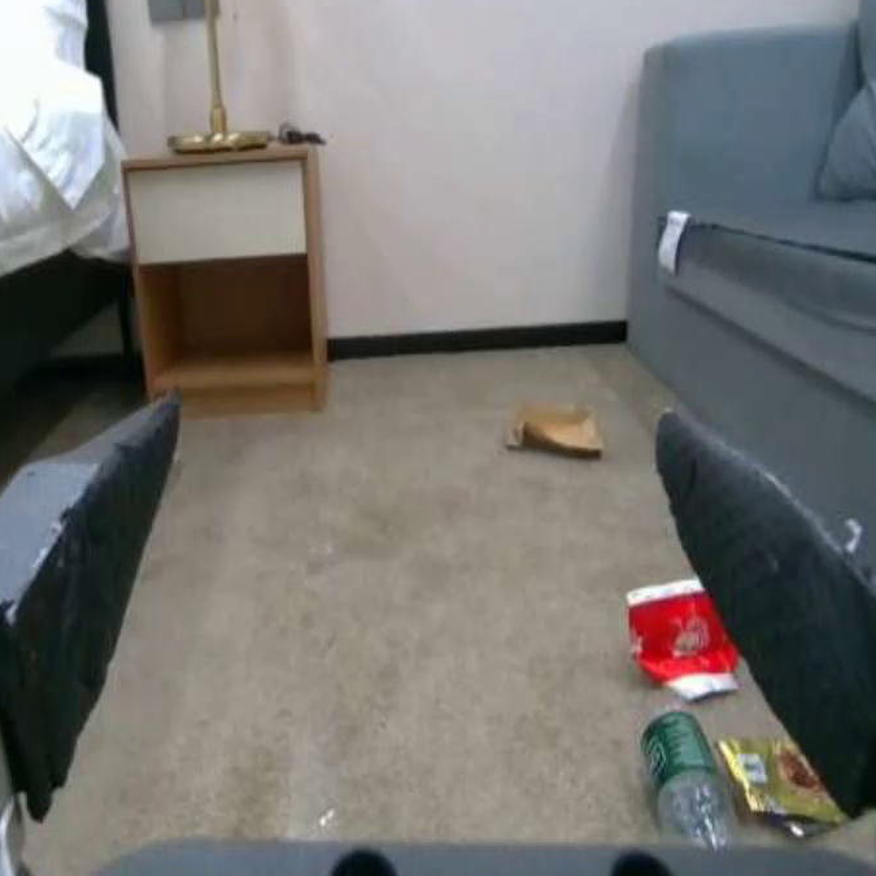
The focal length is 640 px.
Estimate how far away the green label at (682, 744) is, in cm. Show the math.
True size ≈ 5.5 cm
Edge pixels: (645, 758), (705, 737)
Size in the image = sqrt((705 - 645)^2 + (758 - 737)^2) = 64 px
Distance = focal length * true size / size in the image = 640 * 5.5 / 64 = 55.0 cm
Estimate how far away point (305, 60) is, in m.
1.59
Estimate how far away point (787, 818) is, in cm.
58.0
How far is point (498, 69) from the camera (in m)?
1.60
